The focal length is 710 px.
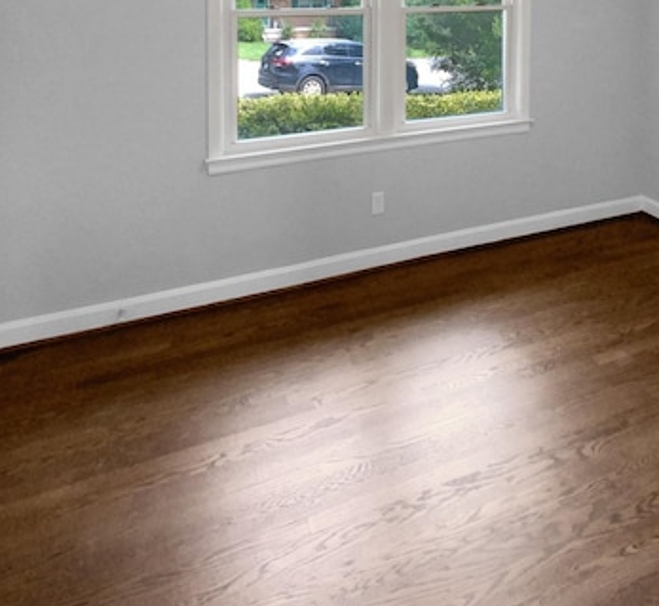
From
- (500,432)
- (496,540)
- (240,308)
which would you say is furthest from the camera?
(240,308)

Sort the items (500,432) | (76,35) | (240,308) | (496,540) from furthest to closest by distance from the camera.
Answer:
(240,308) → (76,35) → (500,432) → (496,540)

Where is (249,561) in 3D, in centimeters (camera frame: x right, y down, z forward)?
(-21, 69, 208)

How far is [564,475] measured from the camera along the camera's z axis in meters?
2.31

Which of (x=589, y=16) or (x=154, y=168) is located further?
(x=589, y=16)

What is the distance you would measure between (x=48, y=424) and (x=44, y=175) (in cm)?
110

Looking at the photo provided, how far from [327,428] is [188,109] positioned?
5.52 ft

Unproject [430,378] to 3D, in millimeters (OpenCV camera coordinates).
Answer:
(417, 301, 2939)

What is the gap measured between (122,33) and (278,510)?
7.10 feet

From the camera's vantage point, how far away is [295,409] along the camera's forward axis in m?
2.79

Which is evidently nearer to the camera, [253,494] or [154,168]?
[253,494]

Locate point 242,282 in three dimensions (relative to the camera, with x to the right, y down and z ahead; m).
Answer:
(-0.44, -0.12, 3.75)

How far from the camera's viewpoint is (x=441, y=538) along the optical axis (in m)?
2.10

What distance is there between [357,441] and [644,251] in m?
2.50

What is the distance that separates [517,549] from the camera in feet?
6.67

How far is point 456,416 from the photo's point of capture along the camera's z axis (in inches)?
105

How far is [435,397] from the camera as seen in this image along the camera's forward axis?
9.19 feet

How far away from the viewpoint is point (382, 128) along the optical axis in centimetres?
385

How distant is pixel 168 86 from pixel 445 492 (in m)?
2.20

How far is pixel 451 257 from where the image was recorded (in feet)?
13.7

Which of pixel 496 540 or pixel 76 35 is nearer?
pixel 496 540

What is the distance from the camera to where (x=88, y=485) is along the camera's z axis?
245cm

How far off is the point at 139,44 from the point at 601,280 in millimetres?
2631
